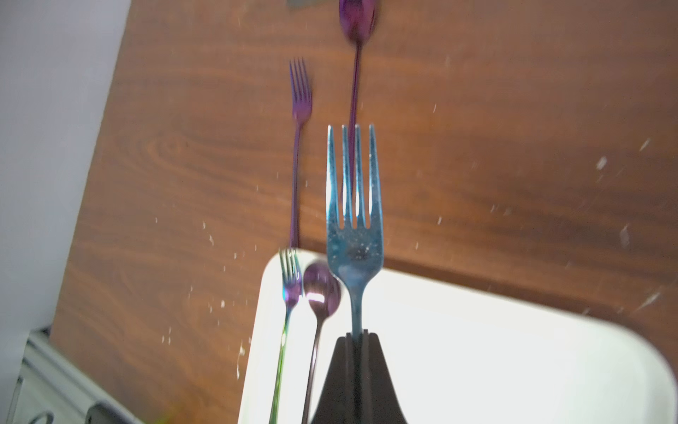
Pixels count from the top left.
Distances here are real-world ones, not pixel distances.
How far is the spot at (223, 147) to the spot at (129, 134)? 0.221 m
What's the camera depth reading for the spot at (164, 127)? 0.355 m
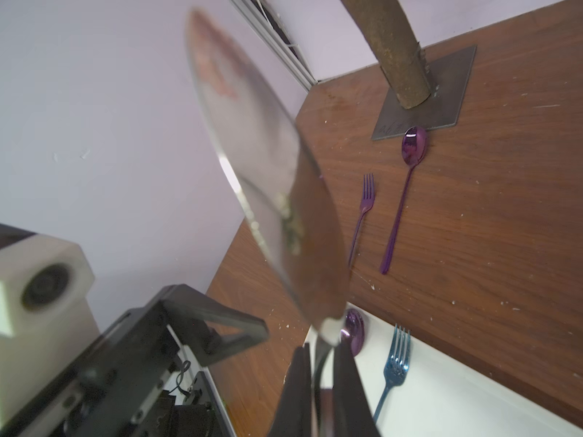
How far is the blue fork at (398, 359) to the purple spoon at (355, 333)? 0.052 m
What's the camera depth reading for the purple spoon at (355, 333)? 0.286 m
